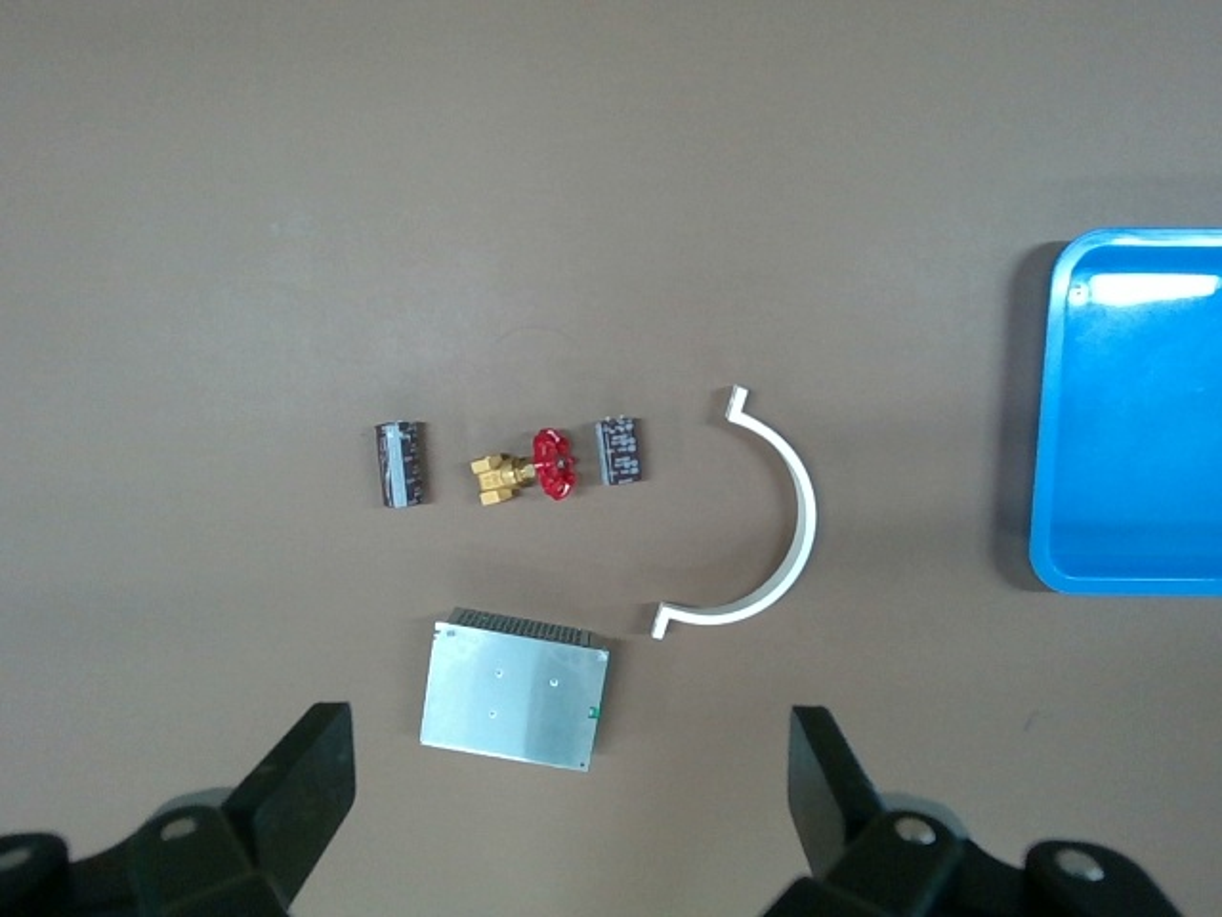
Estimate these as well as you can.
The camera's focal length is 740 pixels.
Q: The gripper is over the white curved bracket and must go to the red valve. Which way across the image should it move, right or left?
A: left
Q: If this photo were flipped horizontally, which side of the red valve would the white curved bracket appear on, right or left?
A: left
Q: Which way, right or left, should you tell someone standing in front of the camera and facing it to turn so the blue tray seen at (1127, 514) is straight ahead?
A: left
